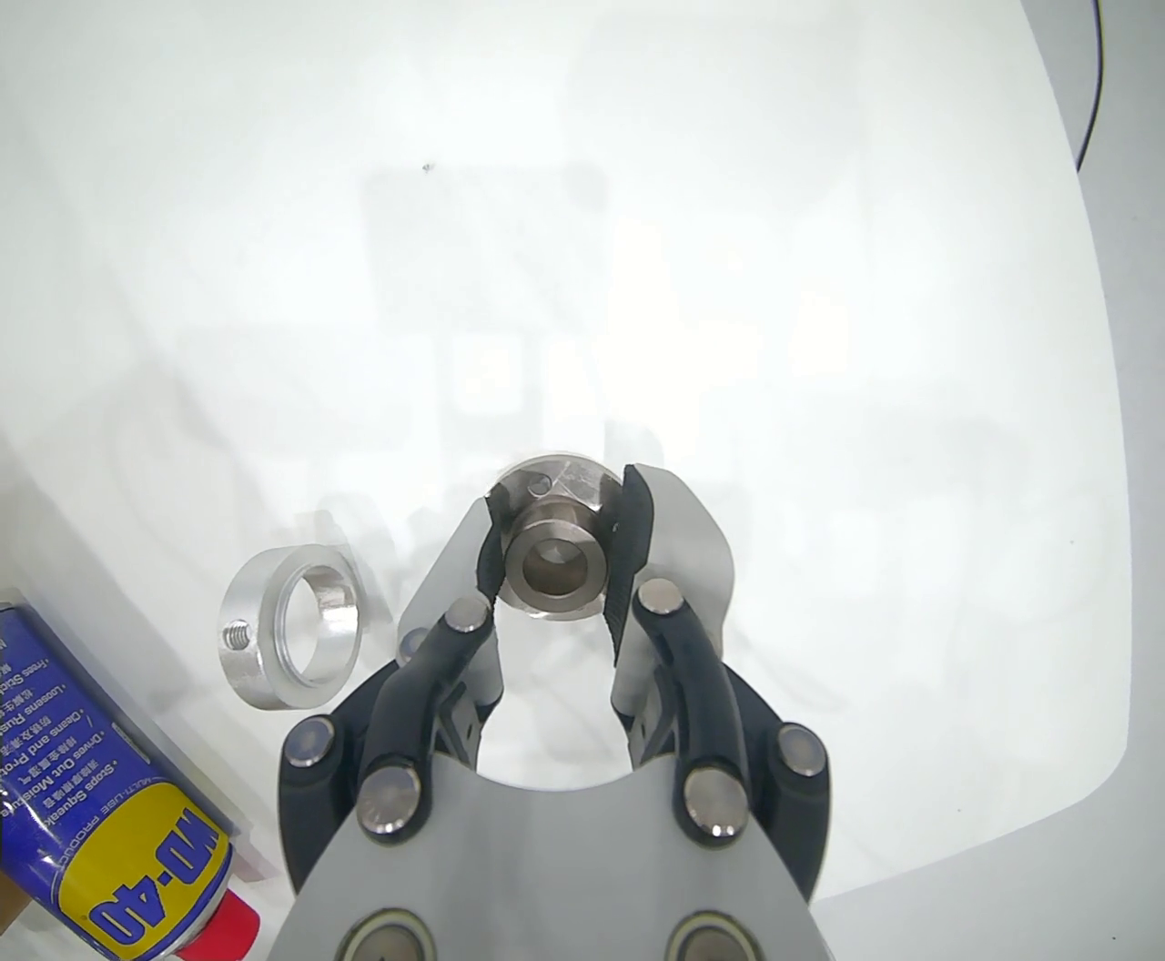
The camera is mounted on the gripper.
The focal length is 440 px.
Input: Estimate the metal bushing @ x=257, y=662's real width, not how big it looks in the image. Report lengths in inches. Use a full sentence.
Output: The span of the metal bushing @ x=257, y=662 from edge to edge is 1.7 inches.
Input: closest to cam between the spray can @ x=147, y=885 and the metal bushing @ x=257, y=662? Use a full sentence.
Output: Of the two, the spray can @ x=147, y=885 and the metal bushing @ x=257, y=662, the one nearest the camera is the metal bushing.
